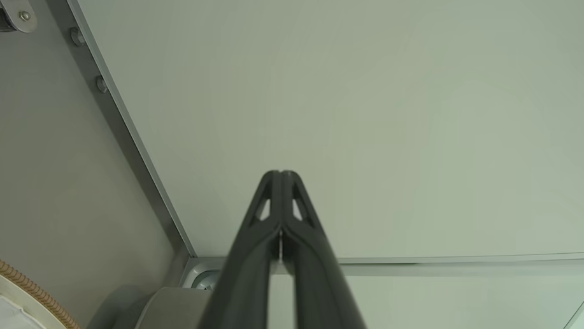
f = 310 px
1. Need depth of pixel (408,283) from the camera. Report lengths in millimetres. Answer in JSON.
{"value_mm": 896}
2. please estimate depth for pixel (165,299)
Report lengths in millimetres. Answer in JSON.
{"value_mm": 658}
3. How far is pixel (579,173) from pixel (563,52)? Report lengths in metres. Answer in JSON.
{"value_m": 0.275}
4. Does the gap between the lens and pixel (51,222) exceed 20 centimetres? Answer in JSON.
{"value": true}
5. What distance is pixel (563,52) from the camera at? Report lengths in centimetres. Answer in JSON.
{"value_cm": 50.4}
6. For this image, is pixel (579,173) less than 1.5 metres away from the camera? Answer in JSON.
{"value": true}
